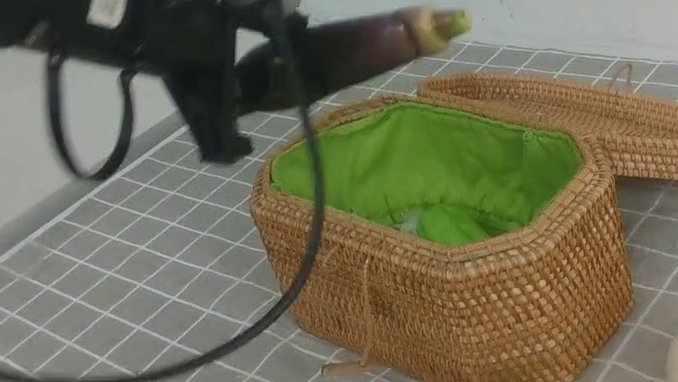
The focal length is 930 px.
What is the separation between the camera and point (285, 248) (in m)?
0.667

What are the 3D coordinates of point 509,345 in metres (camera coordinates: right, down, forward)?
(0.106, 0.096, 0.581)

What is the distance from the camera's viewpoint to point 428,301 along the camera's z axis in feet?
1.910

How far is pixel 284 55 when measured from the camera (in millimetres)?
471

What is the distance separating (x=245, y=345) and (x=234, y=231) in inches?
6.60

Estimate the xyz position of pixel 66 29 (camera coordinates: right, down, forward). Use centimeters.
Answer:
(-11.4, -6.8, 40.2)

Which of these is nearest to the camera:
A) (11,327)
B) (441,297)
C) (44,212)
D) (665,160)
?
(441,297)

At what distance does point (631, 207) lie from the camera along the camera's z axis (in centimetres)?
75.4

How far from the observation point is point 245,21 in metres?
0.455

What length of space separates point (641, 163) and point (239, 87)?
0.316m

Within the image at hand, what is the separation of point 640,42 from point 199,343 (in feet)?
1.708

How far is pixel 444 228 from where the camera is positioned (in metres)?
0.685

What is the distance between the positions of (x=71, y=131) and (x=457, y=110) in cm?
67.0

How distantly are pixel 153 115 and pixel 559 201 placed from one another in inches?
27.96

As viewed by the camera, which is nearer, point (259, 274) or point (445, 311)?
point (445, 311)

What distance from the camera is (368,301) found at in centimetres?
63.0

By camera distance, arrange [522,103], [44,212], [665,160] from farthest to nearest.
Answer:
[44,212] > [522,103] > [665,160]

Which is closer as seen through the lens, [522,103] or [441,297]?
[441,297]

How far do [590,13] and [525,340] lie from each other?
476 mm

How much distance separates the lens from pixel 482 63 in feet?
3.366

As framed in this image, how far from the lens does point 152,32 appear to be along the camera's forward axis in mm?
432

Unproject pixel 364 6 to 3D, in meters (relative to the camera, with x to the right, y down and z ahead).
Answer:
(0.031, -0.226, 1.138)

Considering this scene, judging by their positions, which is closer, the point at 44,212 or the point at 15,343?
the point at 15,343
